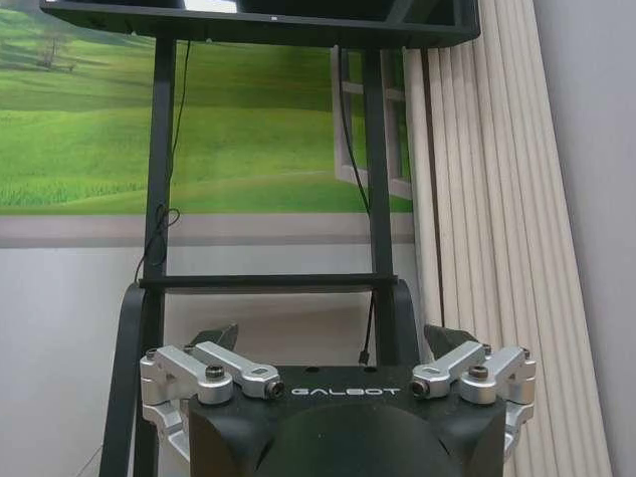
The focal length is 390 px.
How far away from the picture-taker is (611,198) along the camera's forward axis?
0.87 m

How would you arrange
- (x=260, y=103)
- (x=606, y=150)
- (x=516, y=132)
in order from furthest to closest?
(x=260, y=103), (x=516, y=132), (x=606, y=150)

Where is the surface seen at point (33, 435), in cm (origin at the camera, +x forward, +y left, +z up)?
(90.2, 66.7, -46.3)

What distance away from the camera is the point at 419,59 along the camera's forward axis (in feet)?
3.35

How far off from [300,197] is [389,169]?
0.26m

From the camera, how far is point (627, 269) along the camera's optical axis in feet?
2.74

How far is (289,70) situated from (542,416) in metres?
1.07

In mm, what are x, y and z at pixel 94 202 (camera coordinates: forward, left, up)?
(1008, 579, 94)

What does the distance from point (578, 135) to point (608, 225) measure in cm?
23.5

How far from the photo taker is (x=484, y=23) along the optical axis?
3.391 ft

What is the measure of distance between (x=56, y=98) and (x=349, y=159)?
808 millimetres

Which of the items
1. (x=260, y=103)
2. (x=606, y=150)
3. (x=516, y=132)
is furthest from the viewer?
(x=260, y=103)

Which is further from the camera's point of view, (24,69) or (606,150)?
(24,69)

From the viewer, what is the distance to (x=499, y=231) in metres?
0.93

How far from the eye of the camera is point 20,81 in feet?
3.43

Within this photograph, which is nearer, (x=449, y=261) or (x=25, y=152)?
(x=449, y=261)

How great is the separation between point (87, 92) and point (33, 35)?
22.9cm

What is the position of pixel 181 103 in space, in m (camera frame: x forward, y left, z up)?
(1.070, 0.374, 0.369)

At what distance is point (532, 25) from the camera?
3.403ft

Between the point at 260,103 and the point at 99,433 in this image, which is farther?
the point at 260,103

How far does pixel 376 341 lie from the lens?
91.9cm

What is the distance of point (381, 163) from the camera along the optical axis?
96.5 centimetres

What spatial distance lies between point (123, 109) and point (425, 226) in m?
0.86
